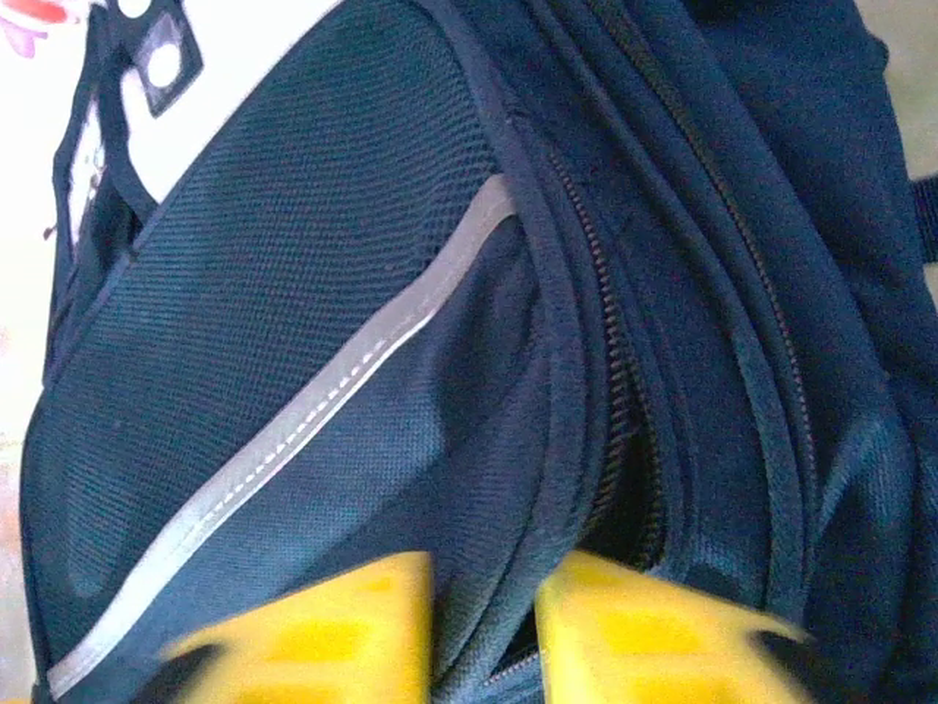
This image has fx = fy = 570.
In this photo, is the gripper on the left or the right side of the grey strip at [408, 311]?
right

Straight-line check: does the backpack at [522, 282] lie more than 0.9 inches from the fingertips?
yes

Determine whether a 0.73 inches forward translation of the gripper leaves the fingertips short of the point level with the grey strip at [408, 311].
yes

